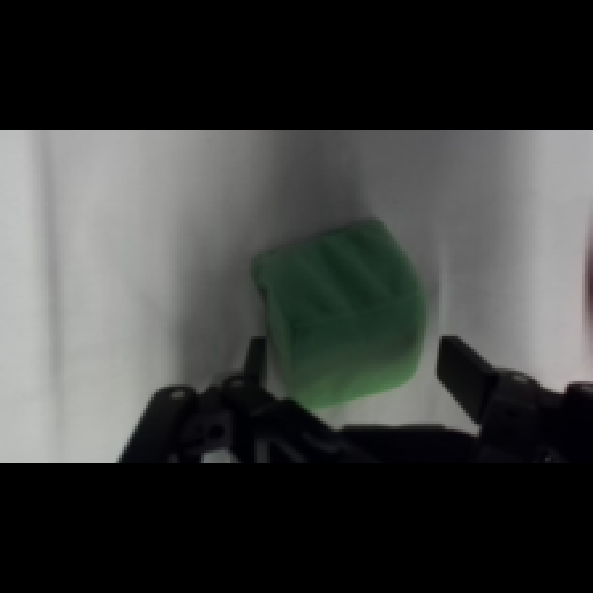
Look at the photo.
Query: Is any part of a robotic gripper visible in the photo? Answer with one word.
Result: Yes
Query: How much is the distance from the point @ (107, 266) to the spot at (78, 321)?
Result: Roughly 1.4 inches.
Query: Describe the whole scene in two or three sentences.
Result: A soft-looking green cube rests on a pale, whitish surface, between the dark jaws of a gripper that reaches in from the bottom. Soft shadows fall across the surface, and a sliver of something reddish shows at the right edge. Black bars fill the top and bottom of the frame.
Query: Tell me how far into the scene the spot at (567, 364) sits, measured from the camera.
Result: Around 8.5 inches.
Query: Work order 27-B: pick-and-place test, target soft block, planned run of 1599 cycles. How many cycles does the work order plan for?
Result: The work order plans for 1599 cycles.
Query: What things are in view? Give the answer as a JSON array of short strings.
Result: ["green cube", "black gripper", "whitish surface", "reddish object at the right edge"]
